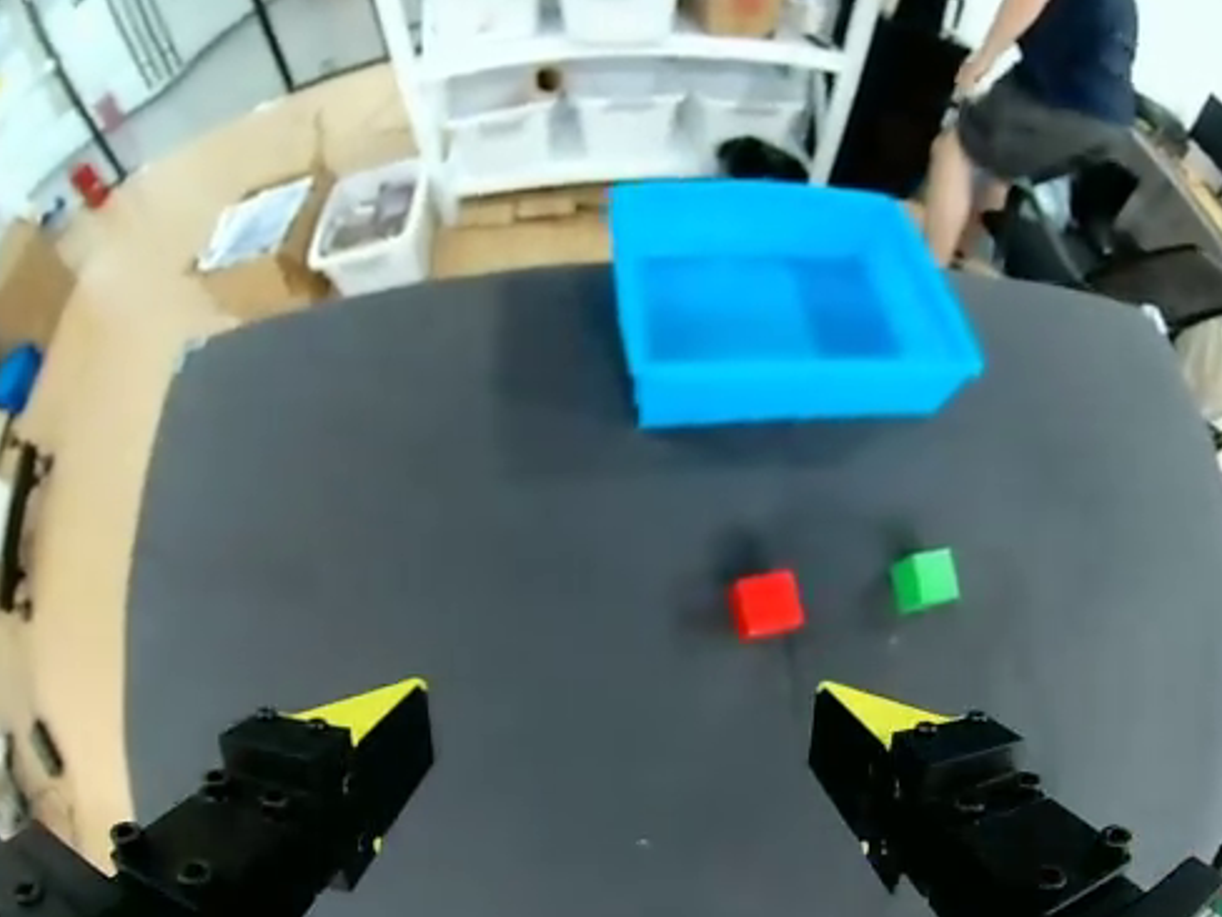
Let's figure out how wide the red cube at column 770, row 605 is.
roughly 3.6 cm
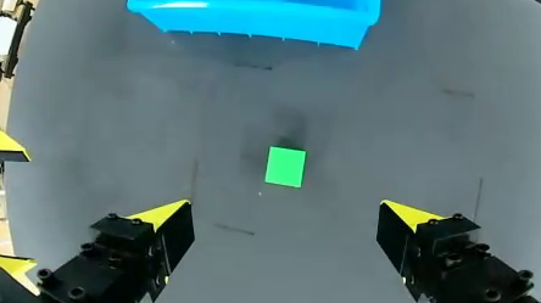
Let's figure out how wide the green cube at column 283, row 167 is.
roughly 3.0 cm
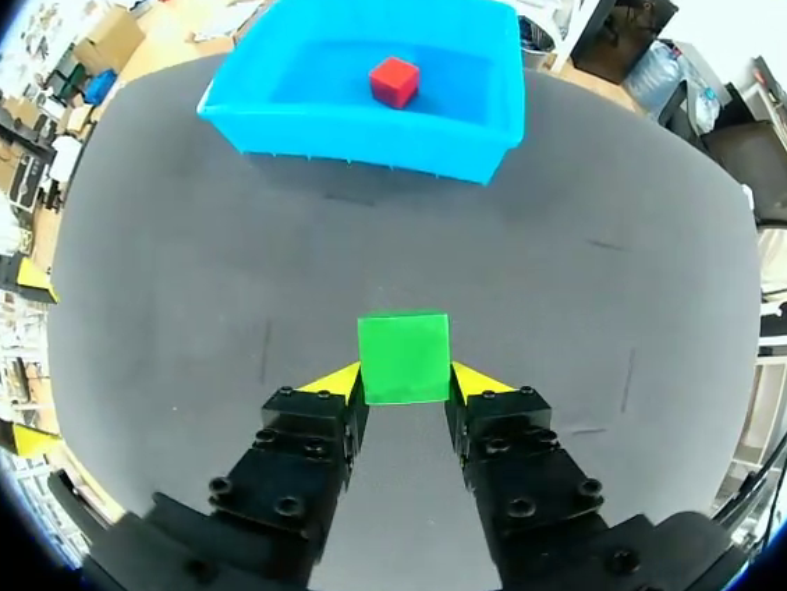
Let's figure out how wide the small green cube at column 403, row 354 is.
roughly 3.3 cm
